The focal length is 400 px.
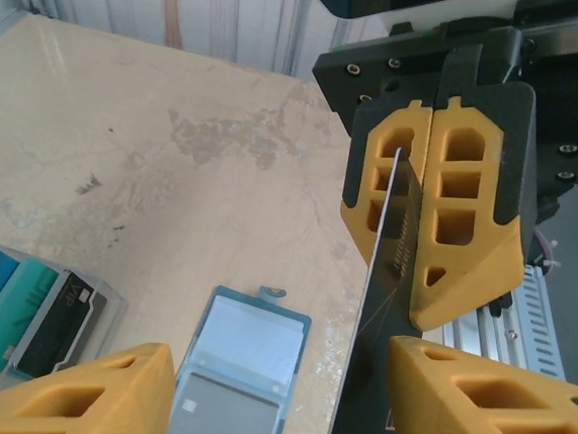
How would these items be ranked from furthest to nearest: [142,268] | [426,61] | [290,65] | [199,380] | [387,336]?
[290,65] > [142,268] > [199,380] > [426,61] > [387,336]

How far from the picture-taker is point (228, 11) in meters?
0.664

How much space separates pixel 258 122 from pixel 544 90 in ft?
1.571

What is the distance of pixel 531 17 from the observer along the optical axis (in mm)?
122

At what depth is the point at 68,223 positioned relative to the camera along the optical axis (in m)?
0.430

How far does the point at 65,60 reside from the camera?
0.592 metres

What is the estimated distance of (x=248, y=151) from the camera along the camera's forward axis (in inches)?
21.39

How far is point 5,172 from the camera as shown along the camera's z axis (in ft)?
1.488

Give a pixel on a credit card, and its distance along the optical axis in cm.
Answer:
[383, 275], 9.4 cm

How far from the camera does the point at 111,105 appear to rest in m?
0.551

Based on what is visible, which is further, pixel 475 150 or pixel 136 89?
pixel 136 89

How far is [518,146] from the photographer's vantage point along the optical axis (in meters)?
0.107

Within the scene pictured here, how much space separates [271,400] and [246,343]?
0.056 metres

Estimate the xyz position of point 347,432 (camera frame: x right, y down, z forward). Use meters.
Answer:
(0.012, 0.045, 0.083)

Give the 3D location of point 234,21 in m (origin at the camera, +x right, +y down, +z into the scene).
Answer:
(-0.095, -0.340, 0.677)

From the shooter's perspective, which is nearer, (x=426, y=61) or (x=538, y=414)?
(x=538, y=414)

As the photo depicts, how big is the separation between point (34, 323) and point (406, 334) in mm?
316

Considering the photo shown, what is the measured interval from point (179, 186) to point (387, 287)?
424 millimetres
